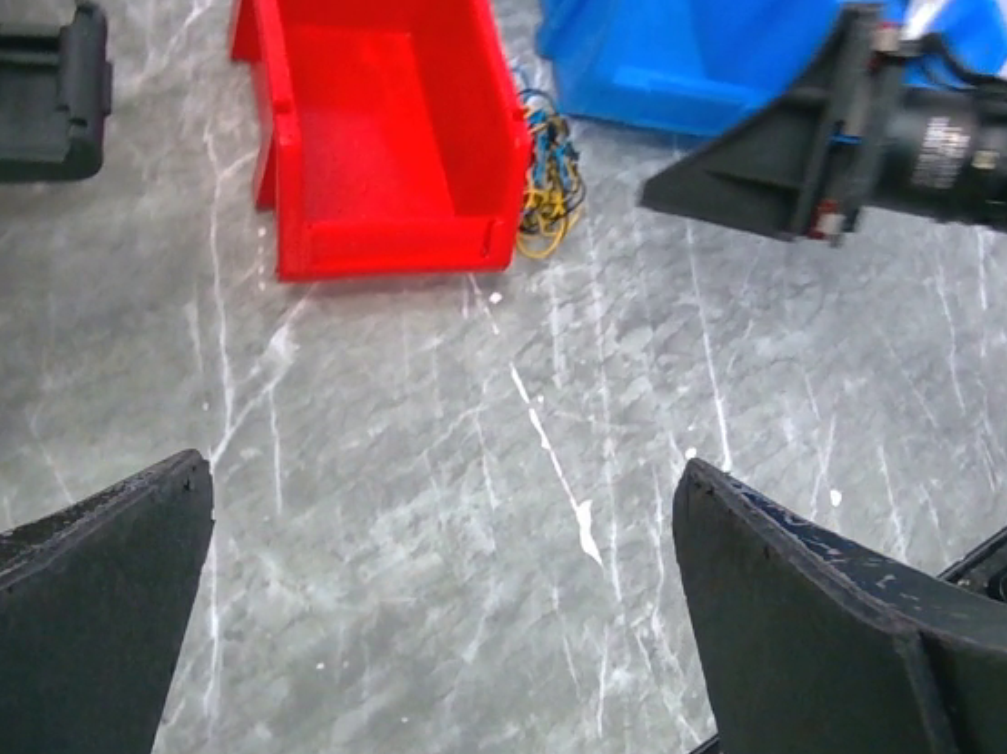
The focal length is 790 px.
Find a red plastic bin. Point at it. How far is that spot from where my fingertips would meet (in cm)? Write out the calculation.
Where the fingertips would meet: at (442, 471), depth: about 14.9 cm
Red plastic bin: at (393, 164), depth: about 43.4 cm
Ahead = object depth - fingertip depth = 43.4 - 14.9 = 28.5 cm
Right of the fingertips: about -3.9 cm
Down from the fingertips: about -13.6 cm
Straight-line distance = sqrt(ahead^2 + right^2 + down^2) = sqrt(28.5^2 + (-3.9)^2 + (-13.6)^2) = 31.8 cm
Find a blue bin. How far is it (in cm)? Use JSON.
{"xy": [687, 20], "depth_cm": 57.1}
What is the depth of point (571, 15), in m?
0.470
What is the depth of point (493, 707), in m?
0.361
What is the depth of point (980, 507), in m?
0.525
